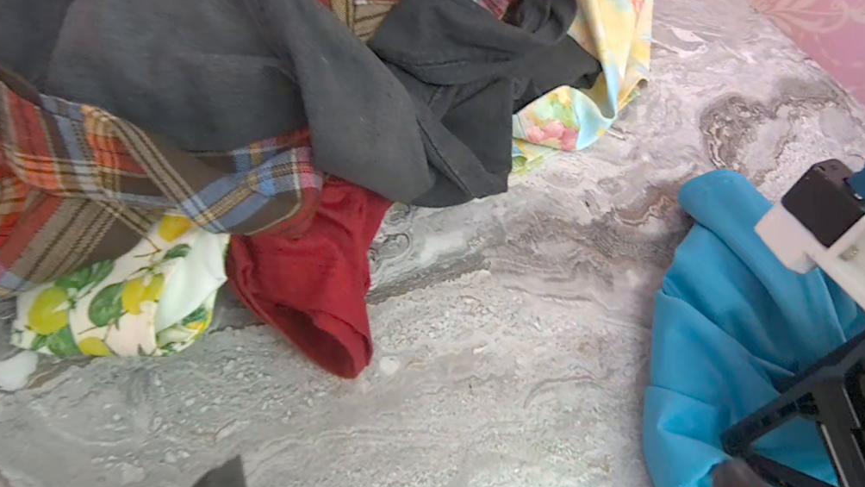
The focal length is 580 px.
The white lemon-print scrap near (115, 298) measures 5.1 cm across.
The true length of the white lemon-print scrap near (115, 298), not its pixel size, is 10.5 cm.
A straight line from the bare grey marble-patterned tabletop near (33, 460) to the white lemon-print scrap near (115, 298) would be 7.2 cm long.
